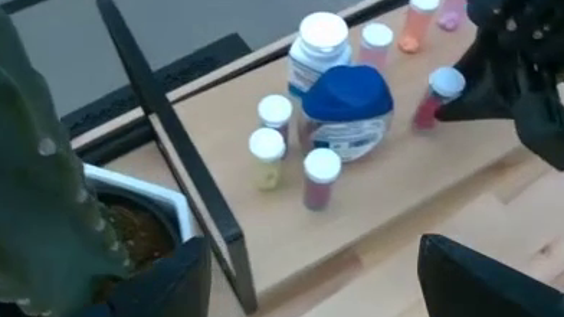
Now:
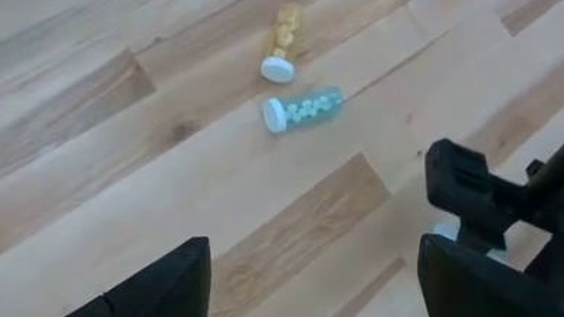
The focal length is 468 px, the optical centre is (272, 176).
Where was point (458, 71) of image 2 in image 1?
out of view
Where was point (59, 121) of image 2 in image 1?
out of view
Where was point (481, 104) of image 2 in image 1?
out of view
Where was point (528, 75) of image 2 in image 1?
out of view
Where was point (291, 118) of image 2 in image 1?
out of view
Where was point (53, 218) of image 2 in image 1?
out of view
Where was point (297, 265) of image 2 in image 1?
out of view
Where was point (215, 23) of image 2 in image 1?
out of view
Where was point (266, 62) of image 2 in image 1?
out of view
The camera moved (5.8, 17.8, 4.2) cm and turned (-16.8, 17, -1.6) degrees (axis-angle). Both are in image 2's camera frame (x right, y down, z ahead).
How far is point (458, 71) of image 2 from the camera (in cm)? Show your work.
In image 1: out of view, so can't triangulate
Depth ≈ 45.1 cm
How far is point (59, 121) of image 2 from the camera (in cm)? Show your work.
In image 1: out of view, so can't triangulate
Depth ≈ 33.4 cm
